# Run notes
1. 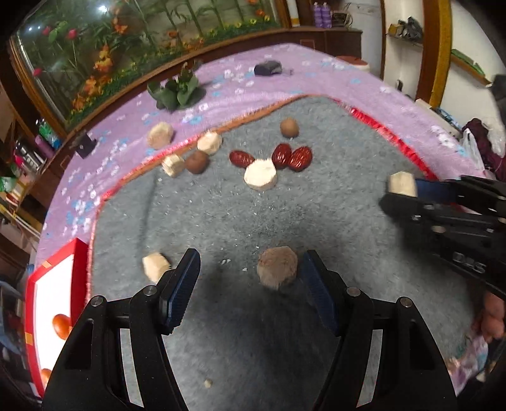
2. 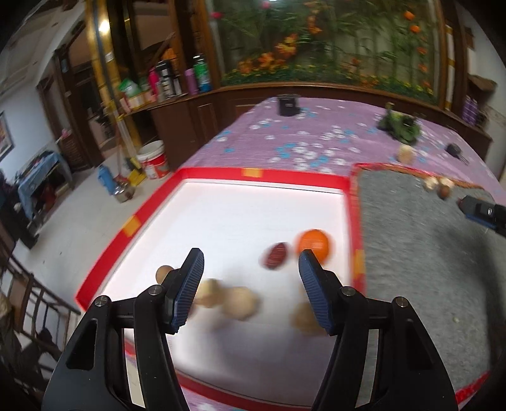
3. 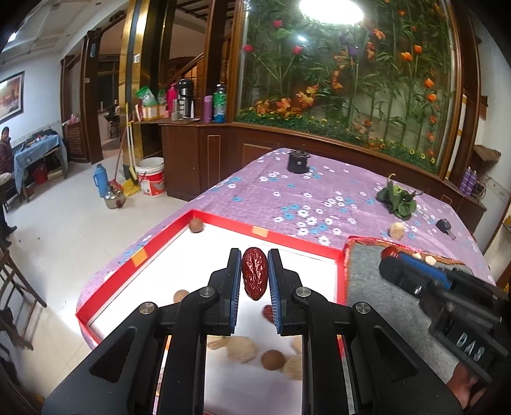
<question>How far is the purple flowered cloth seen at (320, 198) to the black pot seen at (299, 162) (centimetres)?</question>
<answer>Approximately 15.9 cm.</answer>
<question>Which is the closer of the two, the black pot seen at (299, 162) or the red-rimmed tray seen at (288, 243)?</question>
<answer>The red-rimmed tray.</answer>
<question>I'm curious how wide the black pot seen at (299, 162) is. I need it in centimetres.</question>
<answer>Approximately 6.1 cm.</answer>
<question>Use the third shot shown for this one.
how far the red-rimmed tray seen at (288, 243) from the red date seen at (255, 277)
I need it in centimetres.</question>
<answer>Approximately 20.1 cm.</answer>
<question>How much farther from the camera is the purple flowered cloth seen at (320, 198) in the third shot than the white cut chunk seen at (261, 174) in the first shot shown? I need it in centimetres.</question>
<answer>29.7 cm.</answer>
